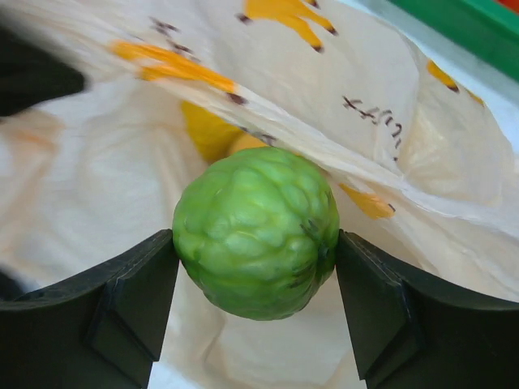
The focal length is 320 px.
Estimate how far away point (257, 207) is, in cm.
10.5
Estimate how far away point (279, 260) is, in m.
0.103
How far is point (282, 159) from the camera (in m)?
0.121
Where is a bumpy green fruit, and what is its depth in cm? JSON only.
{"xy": [256, 220], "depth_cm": 10.4}
